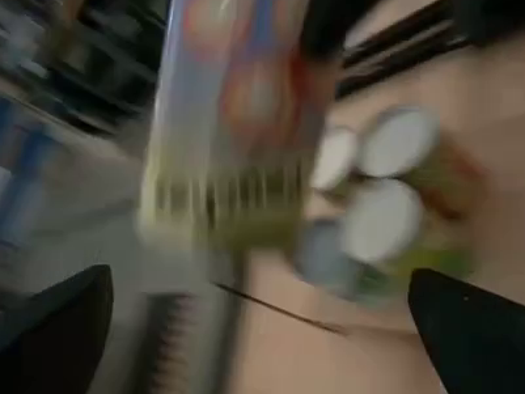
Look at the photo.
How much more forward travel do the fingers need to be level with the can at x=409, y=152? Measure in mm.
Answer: 241 millimetres forward.
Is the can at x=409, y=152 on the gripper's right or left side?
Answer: Right, no doubt.
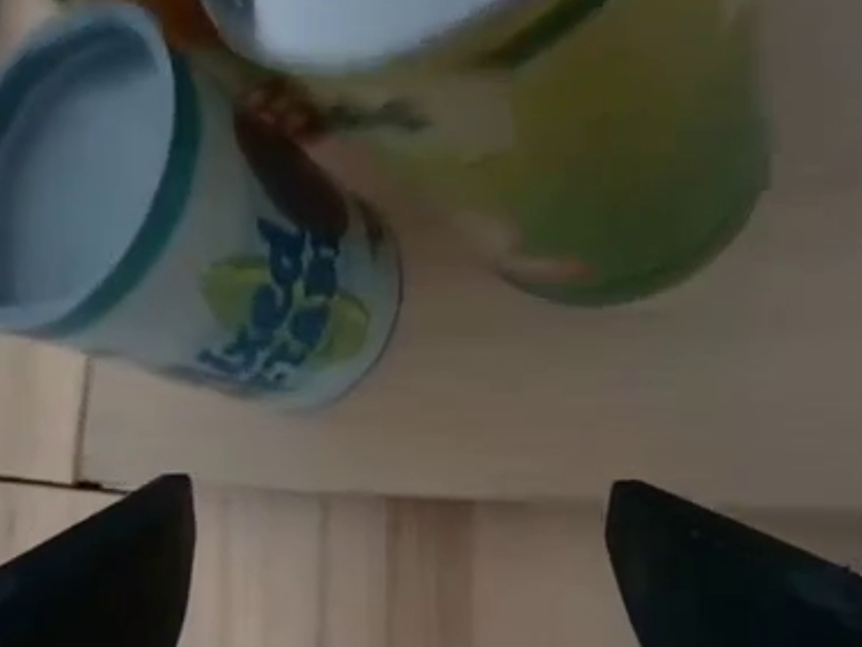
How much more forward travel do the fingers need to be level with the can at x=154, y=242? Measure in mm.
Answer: 33 millimetres forward.
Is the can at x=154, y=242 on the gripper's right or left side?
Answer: Left, no doubt.
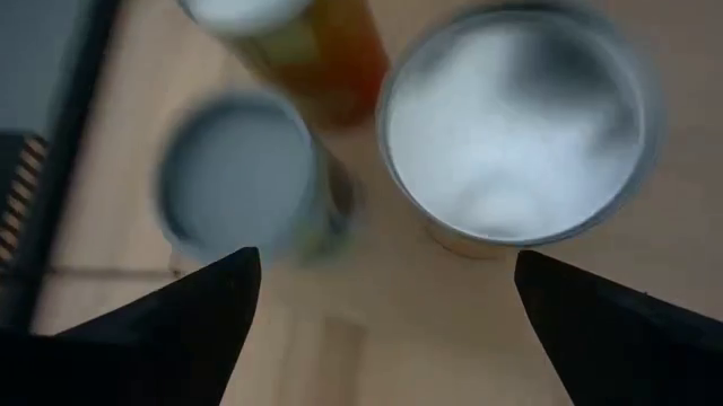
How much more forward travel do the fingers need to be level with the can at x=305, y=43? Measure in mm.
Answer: 66 millimetres forward.
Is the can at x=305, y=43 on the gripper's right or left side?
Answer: Left, no doubt.
